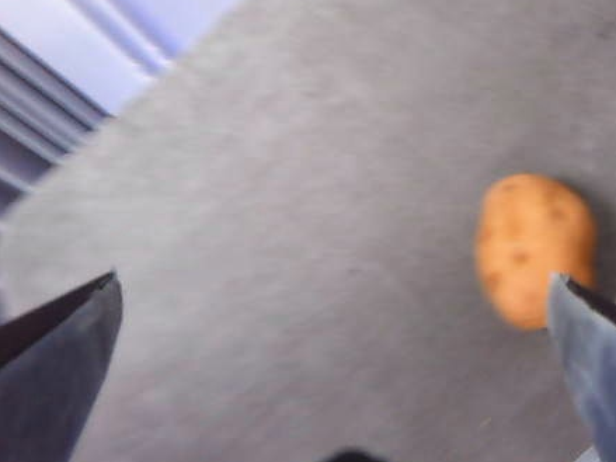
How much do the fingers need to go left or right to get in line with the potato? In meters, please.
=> Right by 0.102 meters.
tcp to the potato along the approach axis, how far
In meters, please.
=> 0.185 meters.
